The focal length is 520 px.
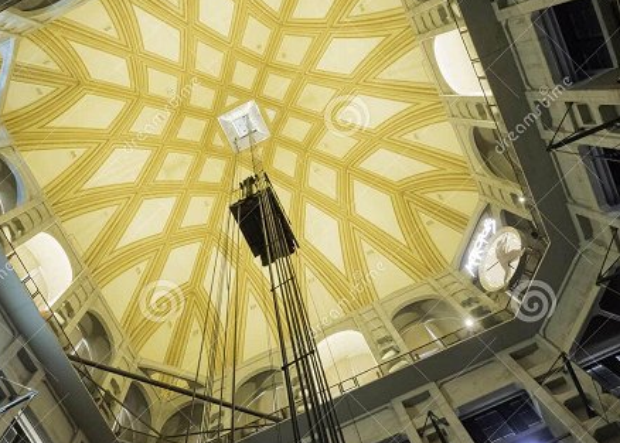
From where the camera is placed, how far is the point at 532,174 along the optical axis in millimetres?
15085

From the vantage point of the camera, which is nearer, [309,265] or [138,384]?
[138,384]

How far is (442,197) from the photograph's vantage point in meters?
24.1

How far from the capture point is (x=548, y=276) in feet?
52.0

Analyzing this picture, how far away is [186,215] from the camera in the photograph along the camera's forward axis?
2613 centimetres

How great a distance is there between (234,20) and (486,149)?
13.0m

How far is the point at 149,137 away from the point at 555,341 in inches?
751

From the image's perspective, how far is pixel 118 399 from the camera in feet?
58.8

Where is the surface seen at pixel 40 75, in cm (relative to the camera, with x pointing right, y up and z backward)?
(-1112, 601, -2031)

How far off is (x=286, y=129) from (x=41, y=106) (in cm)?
1206

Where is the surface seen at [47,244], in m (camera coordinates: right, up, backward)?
(-10.36, -0.90, -19.44)

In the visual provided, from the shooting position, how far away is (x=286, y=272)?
9620mm

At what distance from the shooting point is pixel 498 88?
46.6 feet

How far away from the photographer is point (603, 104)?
1248cm

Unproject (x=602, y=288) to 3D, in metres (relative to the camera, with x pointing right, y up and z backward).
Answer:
(7.63, -1.76, -14.59)

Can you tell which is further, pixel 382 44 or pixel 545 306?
pixel 382 44

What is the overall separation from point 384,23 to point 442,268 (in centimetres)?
1120

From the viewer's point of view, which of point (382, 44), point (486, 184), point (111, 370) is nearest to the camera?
point (111, 370)

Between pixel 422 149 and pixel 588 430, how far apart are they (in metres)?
14.5

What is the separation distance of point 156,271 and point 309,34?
1358 centimetres

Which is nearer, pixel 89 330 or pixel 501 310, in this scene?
pixel 501 310

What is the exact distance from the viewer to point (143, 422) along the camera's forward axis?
1917 centimetres

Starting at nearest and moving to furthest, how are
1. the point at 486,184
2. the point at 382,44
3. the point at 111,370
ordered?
1. the point at 111,370
2. the point at 486,184
3. the point at 382,44
